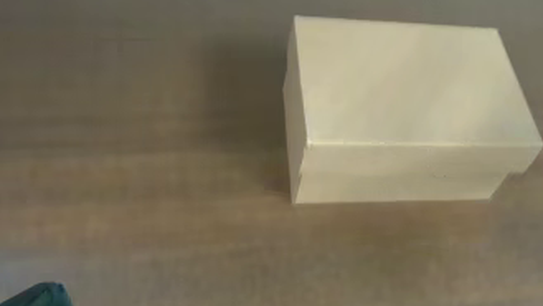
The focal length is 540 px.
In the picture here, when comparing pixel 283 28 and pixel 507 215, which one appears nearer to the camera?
pixel 507 215

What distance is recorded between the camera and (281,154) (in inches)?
19.74

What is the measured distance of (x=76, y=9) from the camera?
1.888 feet

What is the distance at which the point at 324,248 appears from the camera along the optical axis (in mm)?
454

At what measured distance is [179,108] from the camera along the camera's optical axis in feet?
1.70

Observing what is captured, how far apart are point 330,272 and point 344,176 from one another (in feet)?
0.26

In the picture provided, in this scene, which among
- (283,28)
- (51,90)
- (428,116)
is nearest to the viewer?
(428,116)

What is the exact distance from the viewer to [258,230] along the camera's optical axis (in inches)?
18.02

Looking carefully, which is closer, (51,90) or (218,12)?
(51,90)

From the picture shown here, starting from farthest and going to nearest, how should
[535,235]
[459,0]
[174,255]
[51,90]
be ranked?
[459,0], [51,90], [535,235], [174,255]

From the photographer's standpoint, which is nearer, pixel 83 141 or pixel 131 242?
pixel 131 242

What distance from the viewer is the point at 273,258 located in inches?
17.53

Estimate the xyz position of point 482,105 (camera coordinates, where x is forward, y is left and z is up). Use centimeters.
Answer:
(42.4, -17.5, 3.9)

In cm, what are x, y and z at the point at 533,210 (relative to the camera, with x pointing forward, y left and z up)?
(49.2, -25.3, -5.7)

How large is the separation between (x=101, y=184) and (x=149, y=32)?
0.18 metres

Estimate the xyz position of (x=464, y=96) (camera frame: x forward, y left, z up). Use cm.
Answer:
(42.7, -16.0, 4.6)

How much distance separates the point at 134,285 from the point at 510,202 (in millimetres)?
342

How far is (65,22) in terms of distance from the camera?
1.850 feet

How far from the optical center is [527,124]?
0.42 m

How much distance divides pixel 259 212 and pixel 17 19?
31.7cm

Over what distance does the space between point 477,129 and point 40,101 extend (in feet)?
1.25

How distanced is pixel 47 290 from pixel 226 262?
0.35 meters

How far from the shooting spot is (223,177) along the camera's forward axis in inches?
19.01
